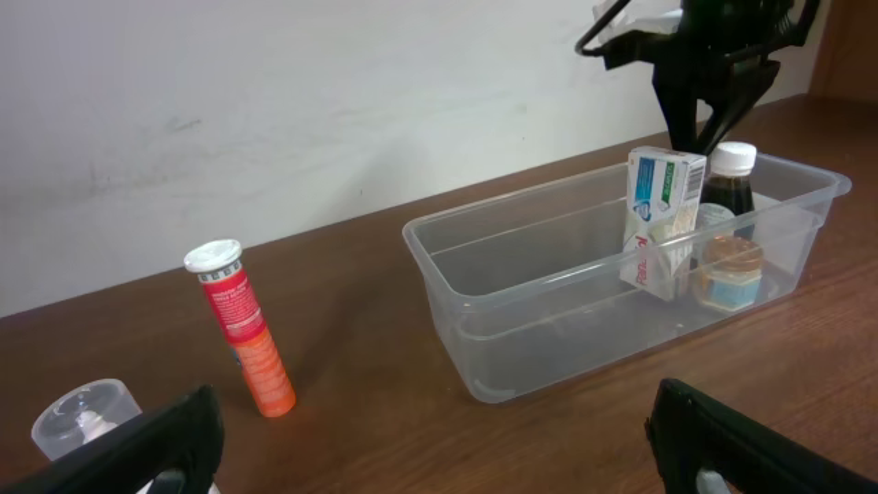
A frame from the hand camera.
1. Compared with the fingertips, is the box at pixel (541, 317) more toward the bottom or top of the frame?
The box at pixel (541, 317) is nearer the top of the frame than the fingertips.
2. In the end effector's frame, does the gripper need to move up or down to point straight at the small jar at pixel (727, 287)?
In gripper coordinates, the vertical direction toward the small jar at pixel (727, 287) is down.
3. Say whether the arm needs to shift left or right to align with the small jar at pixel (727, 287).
The side of the gripper that the small jar at pixel (727, 287) is on is the right.
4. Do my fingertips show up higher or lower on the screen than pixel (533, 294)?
The fingertips are lower in the image.
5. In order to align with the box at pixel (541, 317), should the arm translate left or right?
The lateral correction needed for the box at pixel (541, 317) is to the right.
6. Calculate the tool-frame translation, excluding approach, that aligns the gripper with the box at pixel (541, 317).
The alignment correction needed for the box at pixel (541, 317) in the gripper's own frame is 6.5 cm to the right and 9.3 cm down.
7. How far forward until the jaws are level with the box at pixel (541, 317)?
Depth-wise, along the approach, the box at pixel (541, 317) lies in front of the fingers by 16.6 cm.
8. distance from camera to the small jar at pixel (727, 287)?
The camera sees the small jar at pixel (727, 287) at a depth of 34.0 cm.
